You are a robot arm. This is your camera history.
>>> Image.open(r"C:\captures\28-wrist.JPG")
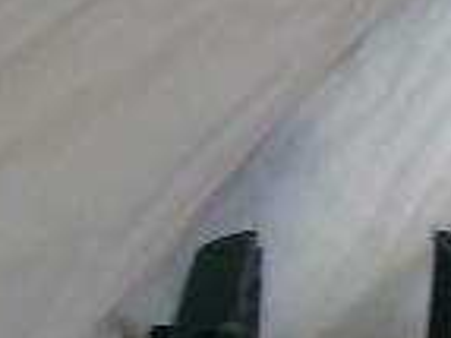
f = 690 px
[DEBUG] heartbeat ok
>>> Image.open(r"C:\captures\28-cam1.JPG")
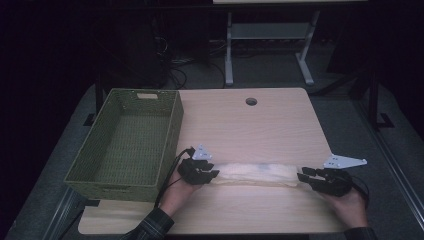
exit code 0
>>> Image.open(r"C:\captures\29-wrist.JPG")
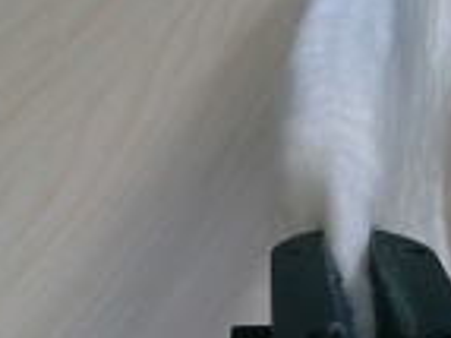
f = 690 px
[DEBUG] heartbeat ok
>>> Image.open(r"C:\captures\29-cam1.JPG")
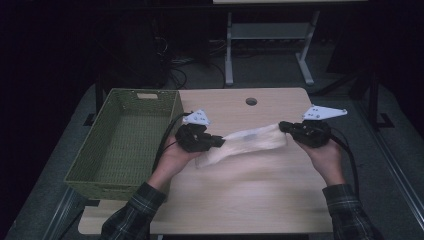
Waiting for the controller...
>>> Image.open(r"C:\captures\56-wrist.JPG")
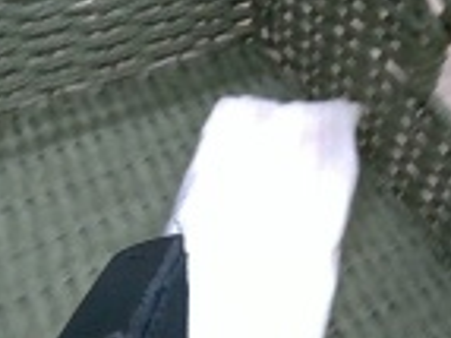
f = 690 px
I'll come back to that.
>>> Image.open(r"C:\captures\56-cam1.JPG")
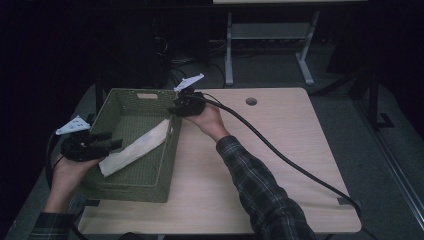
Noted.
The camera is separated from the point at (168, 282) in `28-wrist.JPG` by 0.154 m.
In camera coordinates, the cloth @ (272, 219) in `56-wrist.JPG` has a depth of 0.290 m.
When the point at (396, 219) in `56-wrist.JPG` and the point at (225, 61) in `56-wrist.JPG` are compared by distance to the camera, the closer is the point at (396, 219) in `56-wrist.JPG`.
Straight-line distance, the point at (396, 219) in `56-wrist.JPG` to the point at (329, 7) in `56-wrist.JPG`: 0.102 m.
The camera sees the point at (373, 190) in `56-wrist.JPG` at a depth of 0.328 m.
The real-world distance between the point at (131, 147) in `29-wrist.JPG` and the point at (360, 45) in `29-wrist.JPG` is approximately 0.239 m.
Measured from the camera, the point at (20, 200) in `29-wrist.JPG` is 0.316 m away.
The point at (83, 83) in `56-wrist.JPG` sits 0.379 m from the camera.
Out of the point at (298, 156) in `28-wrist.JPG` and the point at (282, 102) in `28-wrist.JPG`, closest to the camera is the point at (298, 156) in `28-wrist.JPG`.
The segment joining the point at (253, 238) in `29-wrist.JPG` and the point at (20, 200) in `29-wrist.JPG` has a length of 0.107 m.
